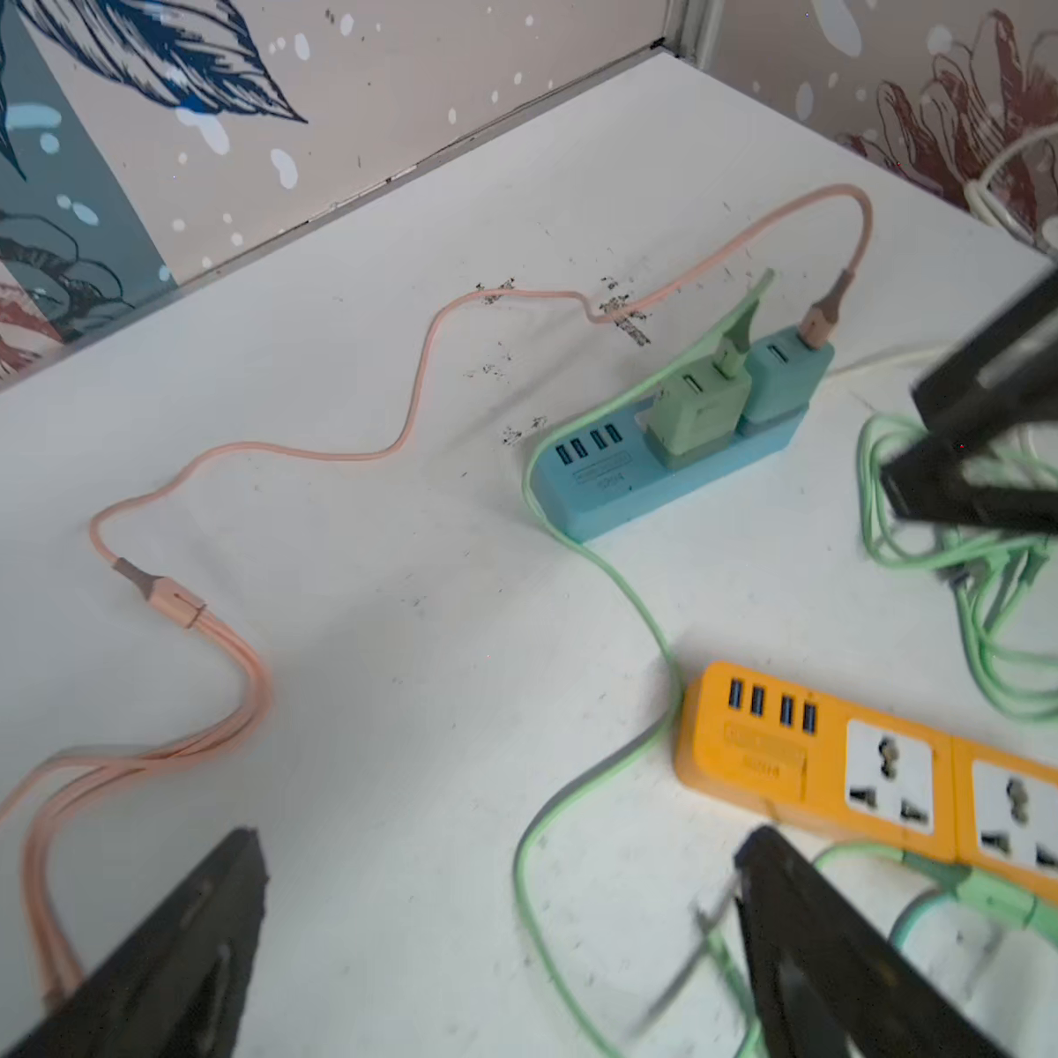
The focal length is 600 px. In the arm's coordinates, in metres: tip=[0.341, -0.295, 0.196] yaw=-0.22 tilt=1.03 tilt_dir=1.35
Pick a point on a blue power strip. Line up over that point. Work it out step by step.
Blue power strip: pixel (600, 482)
Where the gripper would land: (493, 894)
Gap right in the image ≈ 0.056 m
Gap up in the image ≈ 0.174 m
Image right, in the arm's axes = (cos(yaw), sin(yaw)) = (cos(-0.22), sin(-0.22)) = (0.976, -0.218)
Image up, in the arm's axes = (-sin(yaw), cos(yaw)) = (0.218, 0.976)
Move = gap right × image right + gap up × image up = 0.056 × (0.976, -0.218) + 0.174 × (0.218, 0.976) = (0.093, 0.158) m
Goal = tip + move = (0.341, -0.295) + (0.093, 0.158) = (0.434, -0.137) m
Length of the move = √(0.093² + 0.158²) = 0.183 m
Already lined up (within 0.02 m)? 0.183 ≥ 0.02, so no
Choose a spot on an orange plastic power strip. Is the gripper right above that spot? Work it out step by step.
Orange plastic power strip: pixel (842, 769)
Where the gripper would land: (493, 894)
Gap right in the image ≈ 0.145 m
Gap up in the image ≈ 0.041 m
Image right, in the arm's axes = (cos(yaw), sin(yaw)) = (cos(-0.22), sin(-0.22)) = (0.976, -0.218)
Image up, in the arm's axes = (-sin(yaw), cos(yaw)) = (0.218, 0.976)
Move = gap right × image right + gap up × image up = 0.145 × (0.976, -0.218) + 0.041 × (0.218, 0.976) = (0.150, 0.008) m
Goal = tip + move = (0.341, -0.295) + (0.150, 0.008) = (0.491, -0.287) m
Length of the move = √(0.150² + 0.008²) = 0.150 m
Lined up (within 0.02 m)? 0.150 ≥ 0.02, so no
